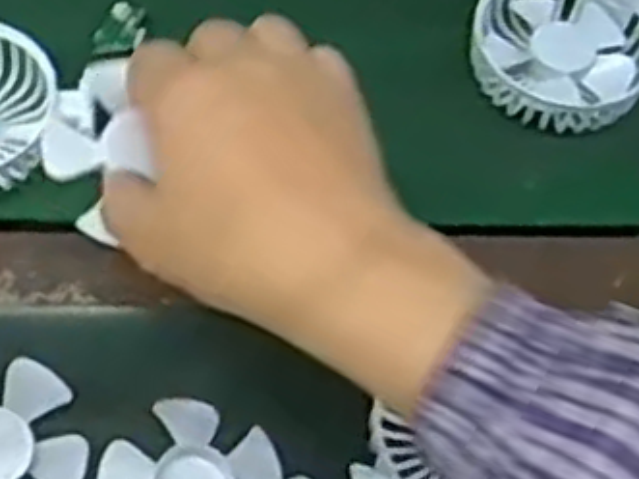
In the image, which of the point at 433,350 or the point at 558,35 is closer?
the point at 433,350

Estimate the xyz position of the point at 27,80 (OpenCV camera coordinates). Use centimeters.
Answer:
(-13.9, -7.6, 59.0)

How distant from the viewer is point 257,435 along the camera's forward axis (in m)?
0.517

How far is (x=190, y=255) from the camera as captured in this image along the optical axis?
37.7cm

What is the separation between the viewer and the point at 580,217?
23.92 inches

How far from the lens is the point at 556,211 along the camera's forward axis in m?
0.609

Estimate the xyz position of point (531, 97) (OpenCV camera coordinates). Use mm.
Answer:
(103, -69, 613)

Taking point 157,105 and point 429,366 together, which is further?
point 157,105

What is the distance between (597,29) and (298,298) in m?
0.331

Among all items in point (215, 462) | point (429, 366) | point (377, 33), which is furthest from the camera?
point (377, 33)

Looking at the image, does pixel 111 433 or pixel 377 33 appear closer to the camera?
pixel 111 433

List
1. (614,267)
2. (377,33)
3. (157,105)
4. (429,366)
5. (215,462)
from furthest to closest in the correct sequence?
(377,33), (614,267), (215,462), (157,105), (429,366)

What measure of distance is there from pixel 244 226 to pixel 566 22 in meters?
0.325

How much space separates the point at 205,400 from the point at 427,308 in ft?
0.636

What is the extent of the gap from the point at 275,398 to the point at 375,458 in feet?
0.159

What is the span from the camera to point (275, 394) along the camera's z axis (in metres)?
0.520

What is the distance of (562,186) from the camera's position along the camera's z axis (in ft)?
2.023

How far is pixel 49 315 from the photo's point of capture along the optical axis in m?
0.539

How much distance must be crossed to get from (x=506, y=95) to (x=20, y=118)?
0.235 meters

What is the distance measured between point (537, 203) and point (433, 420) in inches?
11.29

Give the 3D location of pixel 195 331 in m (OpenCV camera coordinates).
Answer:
(-0.052, 0.039, 0.529)

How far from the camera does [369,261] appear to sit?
35.6 cm

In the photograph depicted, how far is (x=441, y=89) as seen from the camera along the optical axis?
2.059 ft
